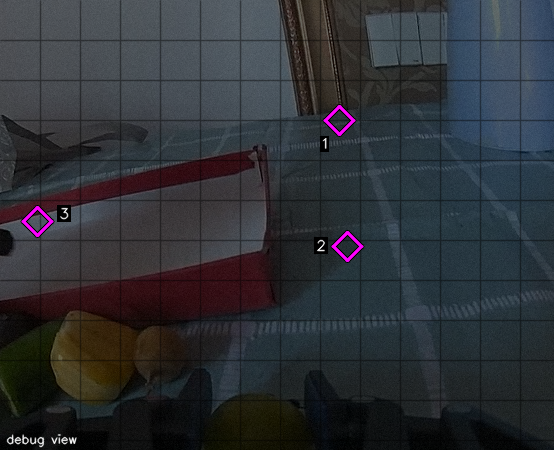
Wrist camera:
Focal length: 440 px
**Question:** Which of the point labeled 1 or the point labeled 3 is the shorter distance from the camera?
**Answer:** the point labeled 3

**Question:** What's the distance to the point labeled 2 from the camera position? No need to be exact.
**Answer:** 29cm

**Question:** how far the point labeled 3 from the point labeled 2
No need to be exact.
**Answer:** 31cm

